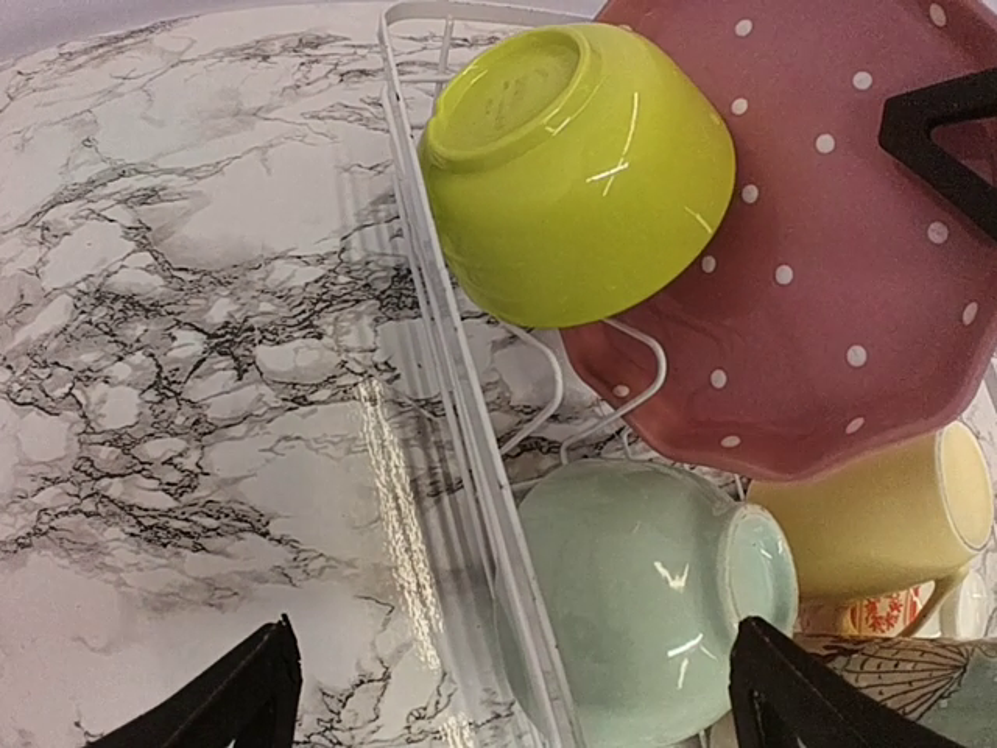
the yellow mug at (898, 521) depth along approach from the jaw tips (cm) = 5.7
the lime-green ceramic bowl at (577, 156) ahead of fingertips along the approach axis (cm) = 7.5
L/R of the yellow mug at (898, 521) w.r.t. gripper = right
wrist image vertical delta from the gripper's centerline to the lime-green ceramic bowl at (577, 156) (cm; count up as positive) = 8.8
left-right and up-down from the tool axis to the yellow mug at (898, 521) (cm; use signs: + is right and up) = [14.4, -2.3]
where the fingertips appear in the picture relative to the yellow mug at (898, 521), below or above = below
